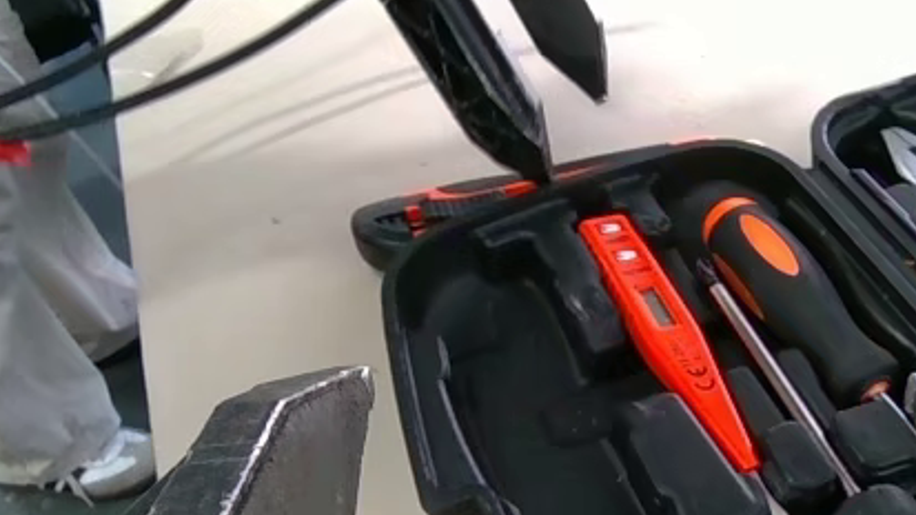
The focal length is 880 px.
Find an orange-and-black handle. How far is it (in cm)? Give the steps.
Position in the image: (768, 269)
Edges: (761, 315), (819, 264)
Apparent span = √((819 − 761)² + (315 − 264)²) = 77 px
Actual span ≈ 2.1 cm
Depth = focal length × actual span / apparent span = 880 × 2.1 / 77 = 24.0 cm
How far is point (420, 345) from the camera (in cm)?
24.0
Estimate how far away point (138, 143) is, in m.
0.357
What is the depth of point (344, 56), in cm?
38.6
